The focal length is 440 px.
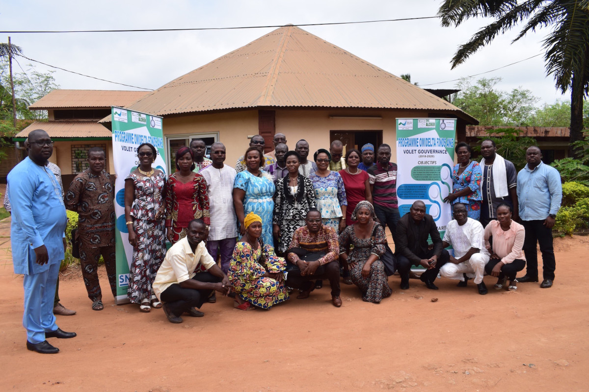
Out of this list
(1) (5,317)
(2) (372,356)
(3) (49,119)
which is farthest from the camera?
(3) (49,119)

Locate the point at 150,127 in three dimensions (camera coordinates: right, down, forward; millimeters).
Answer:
(-1890, -901, 5844)

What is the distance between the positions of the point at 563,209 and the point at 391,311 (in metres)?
5.91

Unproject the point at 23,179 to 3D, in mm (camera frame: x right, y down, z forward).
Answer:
(-2273, -138, 3721)

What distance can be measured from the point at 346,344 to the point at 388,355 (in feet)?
1.37

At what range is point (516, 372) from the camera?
334 centimetres

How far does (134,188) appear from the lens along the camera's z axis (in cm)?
504

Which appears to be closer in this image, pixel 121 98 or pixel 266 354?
pixel 266 354

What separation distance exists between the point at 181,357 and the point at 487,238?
407cm

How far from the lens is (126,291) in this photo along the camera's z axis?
17.7ft

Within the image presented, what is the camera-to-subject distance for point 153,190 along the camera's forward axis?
16.5 ft

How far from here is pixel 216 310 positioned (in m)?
5.11

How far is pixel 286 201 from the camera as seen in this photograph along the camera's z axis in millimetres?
5480

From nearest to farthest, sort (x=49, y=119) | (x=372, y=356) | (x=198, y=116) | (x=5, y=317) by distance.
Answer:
(x=372, y=356) < (x=5, y=317) < (x=198, y=116) < (x=49, y=119)

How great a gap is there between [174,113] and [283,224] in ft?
20.8

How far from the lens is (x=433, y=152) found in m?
6.38

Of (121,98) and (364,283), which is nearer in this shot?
(364,283)

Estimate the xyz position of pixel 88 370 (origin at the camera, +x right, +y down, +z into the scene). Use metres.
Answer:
(-1.63, 1.38, 3.50)

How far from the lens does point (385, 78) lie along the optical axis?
482 inches

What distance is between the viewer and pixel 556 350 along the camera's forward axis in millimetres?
3742

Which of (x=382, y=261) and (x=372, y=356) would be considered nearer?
(x=372, y=356)

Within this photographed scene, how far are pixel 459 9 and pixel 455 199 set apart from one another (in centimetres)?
704

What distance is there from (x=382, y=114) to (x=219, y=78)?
446cm
